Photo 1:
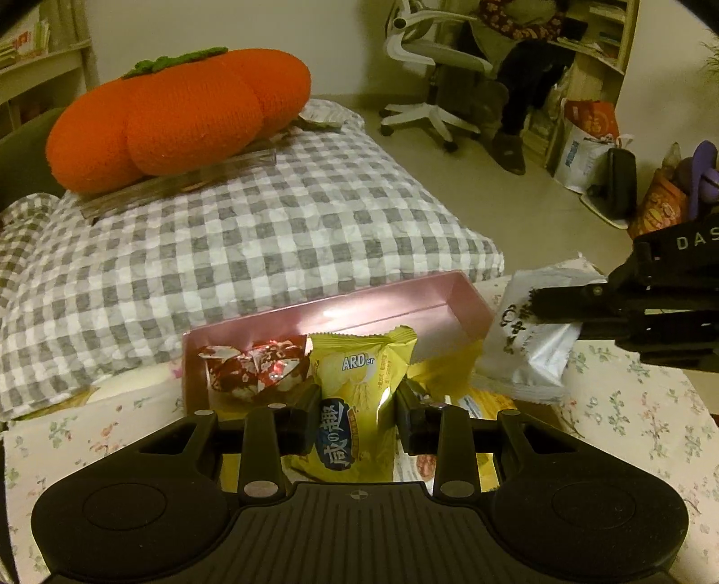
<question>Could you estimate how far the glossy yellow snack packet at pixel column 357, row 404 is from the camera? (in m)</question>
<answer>0.131 meters</answer>
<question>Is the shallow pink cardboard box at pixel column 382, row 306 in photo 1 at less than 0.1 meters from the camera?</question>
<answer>no</answer>
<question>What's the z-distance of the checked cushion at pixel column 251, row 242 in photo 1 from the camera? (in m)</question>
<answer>0.279 meters</answer>
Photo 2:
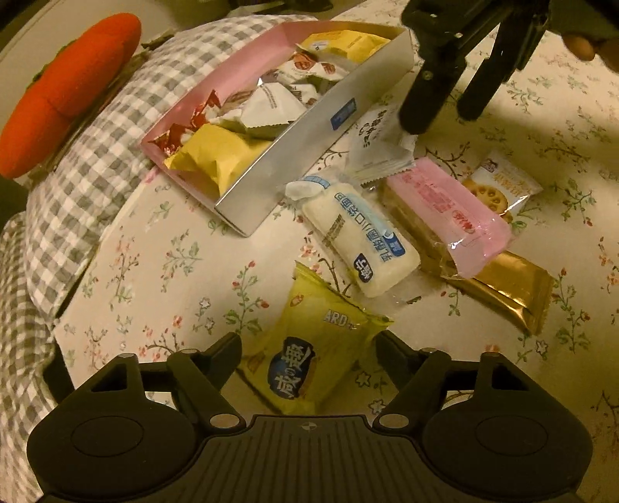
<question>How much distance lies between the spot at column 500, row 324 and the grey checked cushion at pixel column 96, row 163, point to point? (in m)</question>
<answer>0.418 meters</answer>
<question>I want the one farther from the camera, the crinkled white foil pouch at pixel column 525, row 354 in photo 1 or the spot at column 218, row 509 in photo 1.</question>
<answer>the crinkled white foil pouch at pixel column 525, row 354 in photo 1</answer>
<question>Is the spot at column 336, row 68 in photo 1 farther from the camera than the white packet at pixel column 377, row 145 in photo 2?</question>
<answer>yes</answer>
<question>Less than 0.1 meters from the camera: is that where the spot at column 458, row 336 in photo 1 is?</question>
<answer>no</answer>
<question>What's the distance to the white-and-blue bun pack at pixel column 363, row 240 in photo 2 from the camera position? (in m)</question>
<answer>0.161 meters</answer>
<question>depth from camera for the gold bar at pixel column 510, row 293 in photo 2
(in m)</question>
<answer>0.134 meters</answer>
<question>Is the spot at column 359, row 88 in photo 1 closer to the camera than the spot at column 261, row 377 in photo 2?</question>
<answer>no</answer>
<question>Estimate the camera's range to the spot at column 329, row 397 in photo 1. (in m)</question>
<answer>0.135 meters</answer>
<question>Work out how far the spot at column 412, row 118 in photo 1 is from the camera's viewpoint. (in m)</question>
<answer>1.501 meters</answer>
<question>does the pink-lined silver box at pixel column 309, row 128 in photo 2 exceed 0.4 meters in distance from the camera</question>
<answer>no</answer>
